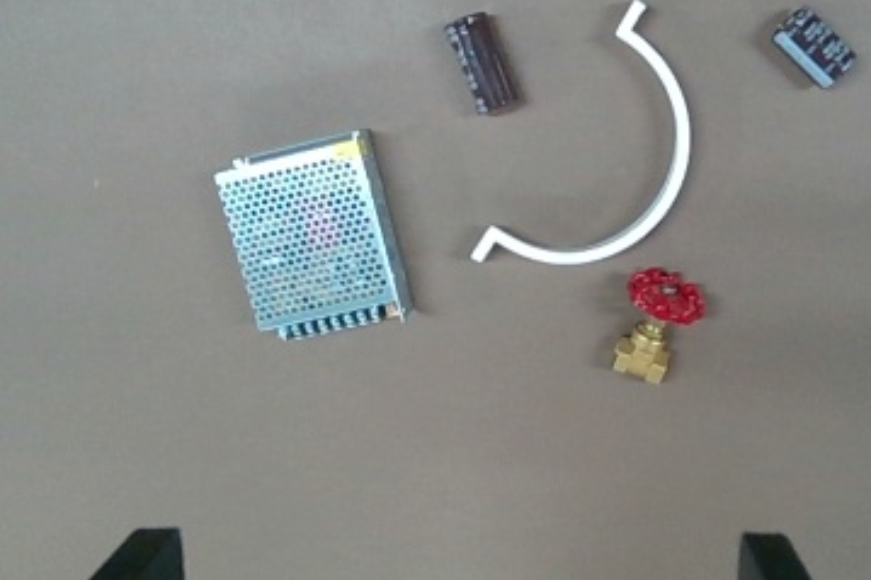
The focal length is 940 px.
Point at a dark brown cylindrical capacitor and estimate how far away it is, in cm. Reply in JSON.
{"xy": [471, 35], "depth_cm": 60.2}
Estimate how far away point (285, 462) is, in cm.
68.2
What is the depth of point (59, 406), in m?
0.687
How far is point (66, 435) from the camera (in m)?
0.690
